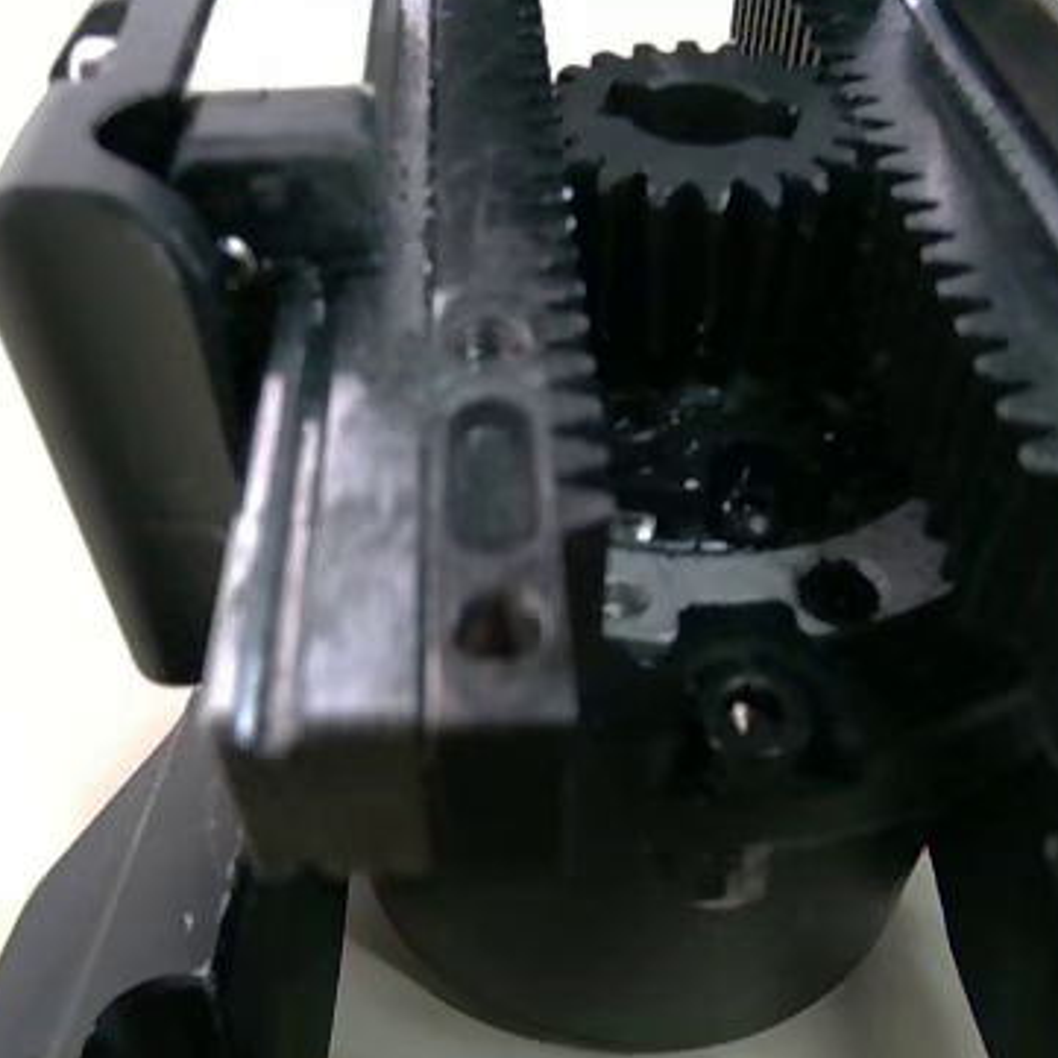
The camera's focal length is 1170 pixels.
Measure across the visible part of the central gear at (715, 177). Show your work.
Real span ≈ 1.9 cm
Endpoints: (700, 52), (740, 372)
Span in pixels = √((740 - 700)² + (372 - 52)²) = 322 px
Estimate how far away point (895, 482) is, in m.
0.06
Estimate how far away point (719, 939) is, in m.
0.07
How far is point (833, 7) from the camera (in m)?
0.07
